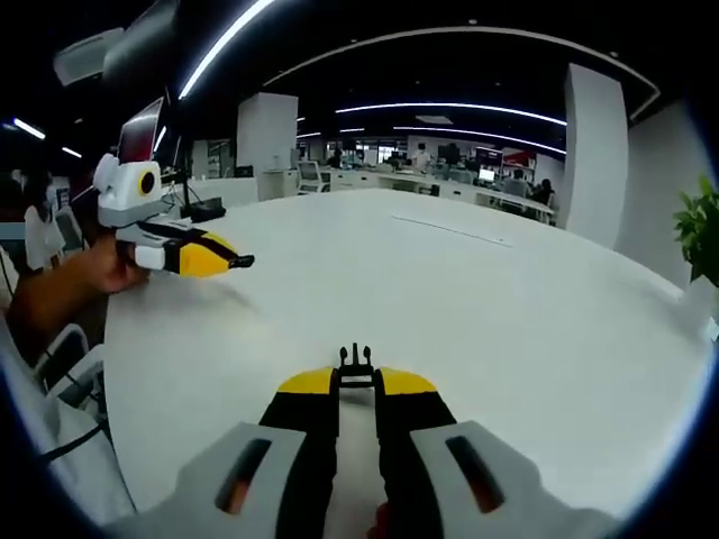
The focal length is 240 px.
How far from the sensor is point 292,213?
563 mm

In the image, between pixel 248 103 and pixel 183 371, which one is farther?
pixel 248 103

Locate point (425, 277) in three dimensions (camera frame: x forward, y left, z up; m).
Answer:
(0.276, -0.080, -0.011)

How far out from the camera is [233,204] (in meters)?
1.94

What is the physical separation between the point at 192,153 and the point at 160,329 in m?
6.34

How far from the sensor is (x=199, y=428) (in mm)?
87

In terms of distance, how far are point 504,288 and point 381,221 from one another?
326 millimetres

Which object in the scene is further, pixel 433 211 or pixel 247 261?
pixel 433 211

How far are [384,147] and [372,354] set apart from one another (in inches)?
235.18

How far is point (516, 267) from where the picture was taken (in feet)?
1.07

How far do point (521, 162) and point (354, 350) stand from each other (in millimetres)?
5860

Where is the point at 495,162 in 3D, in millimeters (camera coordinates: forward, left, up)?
(4312, -3098, 2398)

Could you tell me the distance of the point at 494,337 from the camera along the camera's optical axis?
0.18m

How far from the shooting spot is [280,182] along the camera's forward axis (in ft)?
13.03

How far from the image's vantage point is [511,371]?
13.9 cm

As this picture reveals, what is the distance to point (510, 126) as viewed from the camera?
147.50 inches

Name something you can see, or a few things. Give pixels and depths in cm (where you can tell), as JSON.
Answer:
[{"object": "monitor", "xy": [137, 135]}, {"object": "white pillar", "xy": [266, 147], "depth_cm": 404.0}]

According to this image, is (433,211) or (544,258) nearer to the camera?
(544,258)
